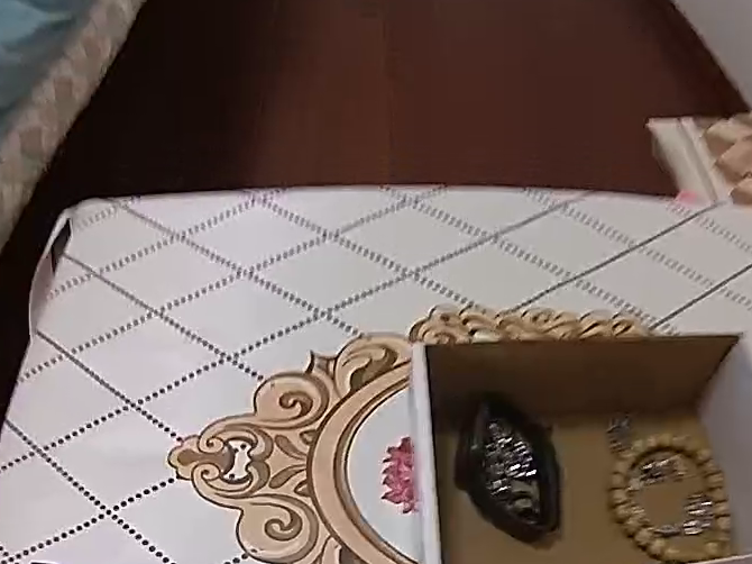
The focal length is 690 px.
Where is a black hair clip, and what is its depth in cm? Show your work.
Pixel: (507, 466)
Edges: (480, 512), (545, 429)
Apparent size = √((545 − 480)² + (512 − 429)²) = 105 px
Real size ≈ 5.5 cm
Distance from the camera = focal length × real size / apparent size = 690 × 5.5 / 105 = 36.1 cm
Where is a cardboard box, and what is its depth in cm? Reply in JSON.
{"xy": [657, 370], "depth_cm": 34.1}
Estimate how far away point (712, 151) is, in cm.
82.9
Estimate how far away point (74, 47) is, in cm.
65.9
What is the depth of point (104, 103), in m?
1.331
